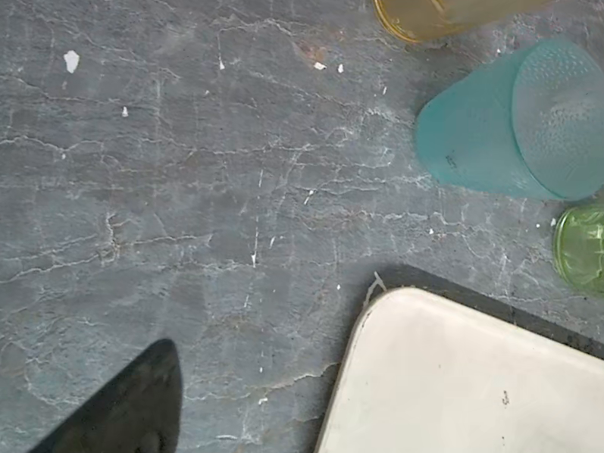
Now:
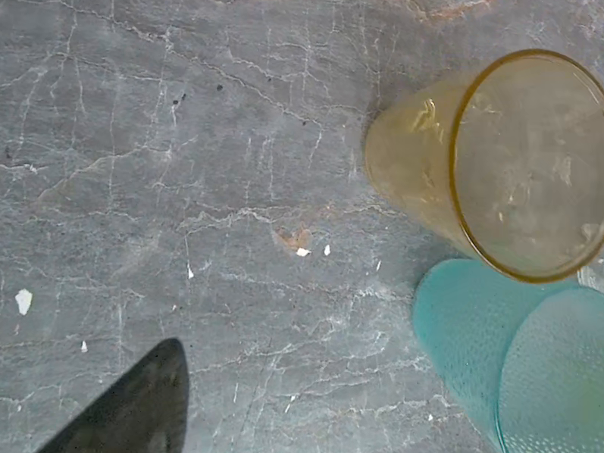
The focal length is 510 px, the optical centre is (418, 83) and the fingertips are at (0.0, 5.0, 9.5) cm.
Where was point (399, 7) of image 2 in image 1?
out of view
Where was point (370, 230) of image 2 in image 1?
[377, 59]
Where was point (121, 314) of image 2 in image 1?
[159, 89]
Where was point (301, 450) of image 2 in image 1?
[318, 240]
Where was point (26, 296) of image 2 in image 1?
[73, 57]
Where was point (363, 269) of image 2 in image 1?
[371, 90]
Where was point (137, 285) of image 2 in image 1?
[174, 66]
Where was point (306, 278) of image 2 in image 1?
[323, 89]
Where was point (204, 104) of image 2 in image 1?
out of view
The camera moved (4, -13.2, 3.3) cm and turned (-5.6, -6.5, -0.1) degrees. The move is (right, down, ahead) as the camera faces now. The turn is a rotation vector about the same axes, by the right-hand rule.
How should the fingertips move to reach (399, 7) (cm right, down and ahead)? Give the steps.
Same point in image 1: out of view, so can't triangulate
Depth by eye: about 32.9 cm
Right of the camera: about -1.2 cm
Down from the camera: about -4.5 cm
From the fingertips = (right, down, depth) - fingertips = (-1.2, -4.5, 32.9) - (0.0, 5.0, 9.5) = (-1.2, -9.5, 23.4) cm
Would closing now pinch that exact spot? no
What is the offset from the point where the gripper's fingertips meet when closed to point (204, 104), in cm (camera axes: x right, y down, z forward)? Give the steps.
Same point in image 1: out of view, so can't triangulate
Depth by eye: about 27.7 cm
Right of the camera = (x - centre x) * depth / focal length = (204 - 418) * 27.7 / 510 = -11.6 cm
Down from the camera = (y - centre y) * depth / focal length = (104 - 83) * 27.7 / 510 = 1.1 cm
From the fingertips = (right, down, depth) - fingertips = (-11.6, 1.1, 27.7) - (0.0, 5.0, 9.5) = (-11.6, -3.9, 18.2) cm
Would closing now pinch that exact spot? no
